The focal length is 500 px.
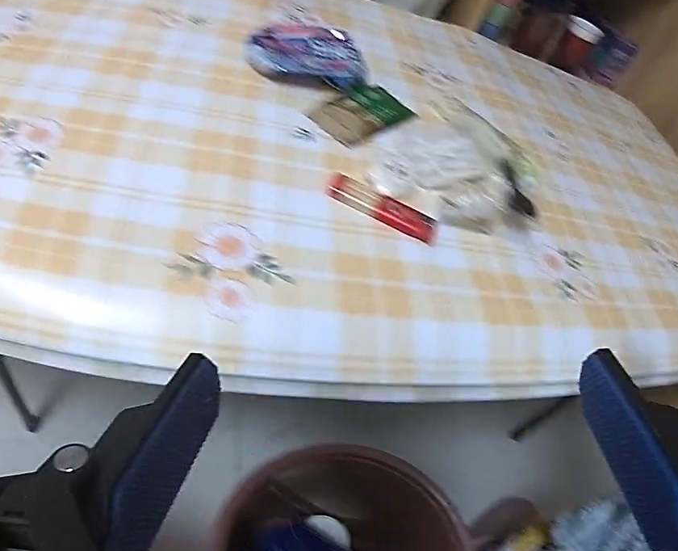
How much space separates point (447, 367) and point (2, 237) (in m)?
0.289

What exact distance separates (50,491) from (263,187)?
29.5cm

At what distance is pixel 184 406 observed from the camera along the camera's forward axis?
0.098m

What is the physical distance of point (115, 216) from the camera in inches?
11.35

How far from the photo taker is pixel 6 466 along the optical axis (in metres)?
0.556

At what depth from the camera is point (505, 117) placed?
0.544 m

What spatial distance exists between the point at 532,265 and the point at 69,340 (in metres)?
0.341

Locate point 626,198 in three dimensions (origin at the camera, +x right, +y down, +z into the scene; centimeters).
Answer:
(35.0, -8.8, 52.9)

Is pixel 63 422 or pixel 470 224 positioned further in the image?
pixel 63 422

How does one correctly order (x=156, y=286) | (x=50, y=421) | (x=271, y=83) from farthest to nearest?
1. (x=50, y=421)
2. (x=271, y=83)
3. (x=156, y=286)

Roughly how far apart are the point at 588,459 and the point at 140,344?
92.2 cm

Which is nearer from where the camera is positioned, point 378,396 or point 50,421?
point 378,396

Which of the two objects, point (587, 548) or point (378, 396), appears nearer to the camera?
point (378, 396)

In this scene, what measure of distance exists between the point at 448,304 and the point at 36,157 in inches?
11.95

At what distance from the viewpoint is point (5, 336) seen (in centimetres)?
23.8

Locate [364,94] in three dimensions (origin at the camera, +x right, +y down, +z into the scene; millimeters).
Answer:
(22, -172, 452)

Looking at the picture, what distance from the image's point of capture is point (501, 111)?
55.1 centimetres

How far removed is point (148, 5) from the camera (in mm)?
458

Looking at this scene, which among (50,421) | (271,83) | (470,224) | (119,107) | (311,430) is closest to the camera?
(119,107)

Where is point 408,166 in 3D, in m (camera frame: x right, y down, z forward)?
(0.055, -0.087, 0.391)

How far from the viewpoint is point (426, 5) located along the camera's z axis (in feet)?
2.309

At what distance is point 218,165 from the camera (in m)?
0.345

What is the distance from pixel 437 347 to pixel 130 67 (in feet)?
1.123
